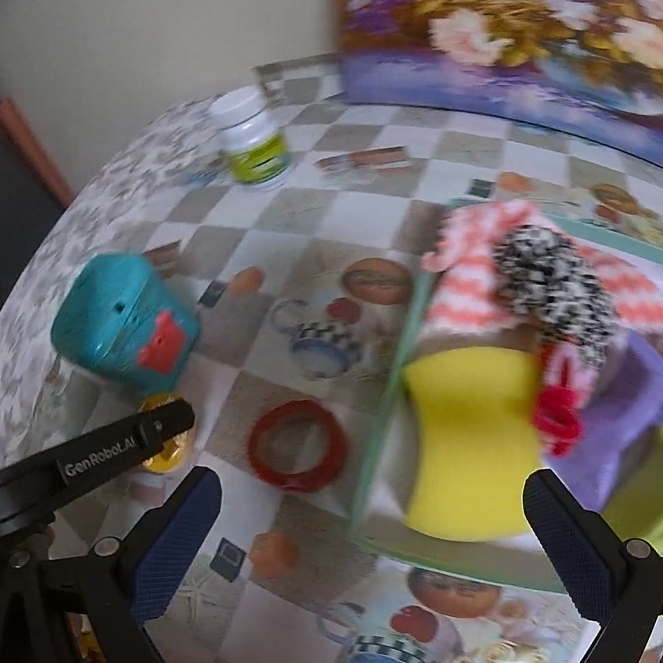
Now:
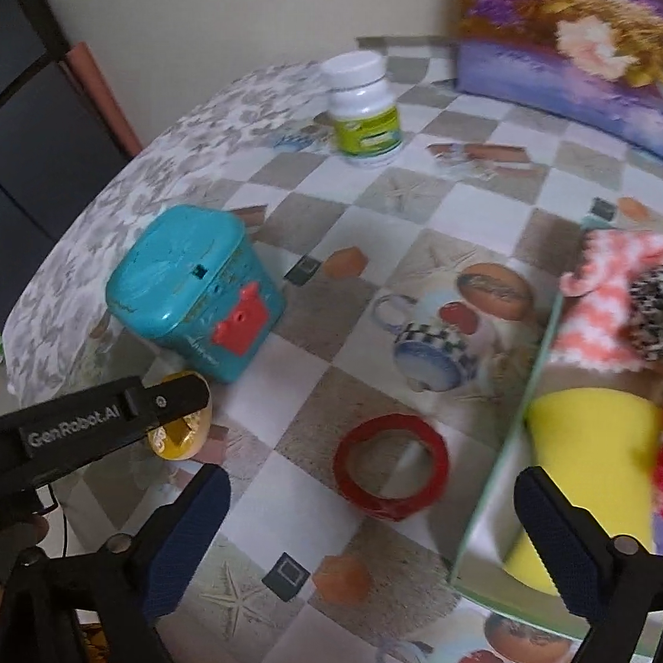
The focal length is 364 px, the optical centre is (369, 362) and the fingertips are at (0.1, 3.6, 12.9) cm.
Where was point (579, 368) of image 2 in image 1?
[453, 335]
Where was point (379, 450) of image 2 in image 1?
[285, 435]
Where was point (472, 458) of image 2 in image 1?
[362, 428]
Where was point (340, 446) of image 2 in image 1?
[251, 437]
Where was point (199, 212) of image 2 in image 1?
[115, 257]
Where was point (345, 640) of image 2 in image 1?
[286, 610]
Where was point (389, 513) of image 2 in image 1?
[297, 486]
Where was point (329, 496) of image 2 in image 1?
[251, 482]
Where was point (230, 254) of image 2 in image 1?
[142, 289]
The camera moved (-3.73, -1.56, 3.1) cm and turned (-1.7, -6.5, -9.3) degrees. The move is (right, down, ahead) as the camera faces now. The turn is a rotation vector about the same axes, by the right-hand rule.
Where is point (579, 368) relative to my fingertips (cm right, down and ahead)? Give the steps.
In image 1: (453, 335)
Lens distortion: too large to triangulate
Estimated depth ≈ 17.2 cm
Right of the camera ≈ 11.3 cm
Down from the camera ≈ 0.3 cm
From the fingertips = (right, down, depth) - fingertips = (11.3, 0.3, 17.2) - (0.1, 3.6, 12.9) = (11.2, -3.3, 4.3) cm
Between the fingers? no
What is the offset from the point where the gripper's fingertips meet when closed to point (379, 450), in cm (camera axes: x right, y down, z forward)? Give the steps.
In image 1: (285, 435)
Lens distortion: small
Corrected for the turn = (285, 435) rotated by (1.7, 6.5, 9.3) degrees = (318, 412)
Shift in x = 318 - 379 = -61 px
Pixels from centre = 318 - 369 = -51 px
Depth = (focal length * move right - pixels from centre * move ahead) / shift = (364 * (-3.73) - (-51) * 3.1) / (-61) = (-1357.72 - (-158.1)) / (-61) = -1199.62 / (-61) = 19.7 cm
Right of the camera = (x - centre x) * depth / focal length = (379 - 369) * 19.7 / 364 = 0.5 cm
Down from the camera = (y - centre y) * depth / focal length = (450 - 362) * 19.7 / 364 = 4.8 cm
From the fingertips = (right, down, depth) - fingertips = (0.5, 4.8, 19.7) - (0.1, 3.6, 12.9) = (0.4, 1.2, 6.8) cm
Between the fingers? no
